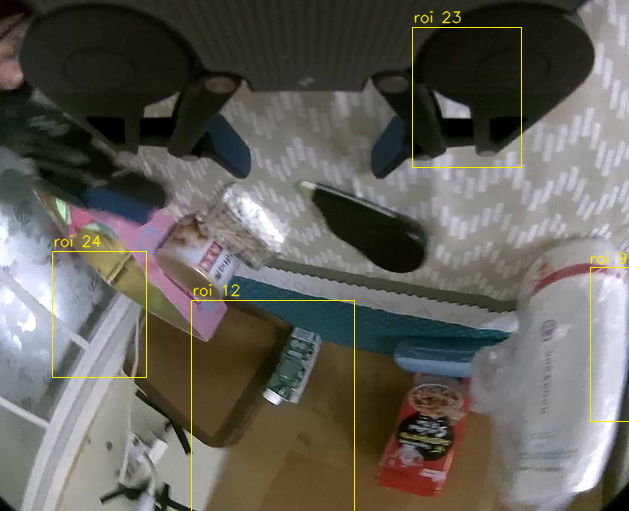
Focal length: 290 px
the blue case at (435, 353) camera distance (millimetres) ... 281
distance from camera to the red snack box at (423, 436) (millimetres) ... 268
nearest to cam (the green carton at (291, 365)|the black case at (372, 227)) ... black case
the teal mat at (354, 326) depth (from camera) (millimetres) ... 361
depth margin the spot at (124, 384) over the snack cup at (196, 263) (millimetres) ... 306
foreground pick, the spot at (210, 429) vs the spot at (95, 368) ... spot at (210, 429)
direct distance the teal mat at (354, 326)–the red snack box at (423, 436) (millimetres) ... 171
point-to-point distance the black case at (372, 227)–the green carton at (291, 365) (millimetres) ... 324
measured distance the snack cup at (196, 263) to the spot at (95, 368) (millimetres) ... 620
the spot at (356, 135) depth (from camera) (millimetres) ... 152
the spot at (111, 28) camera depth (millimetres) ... 34
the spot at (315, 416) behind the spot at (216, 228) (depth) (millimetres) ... 168
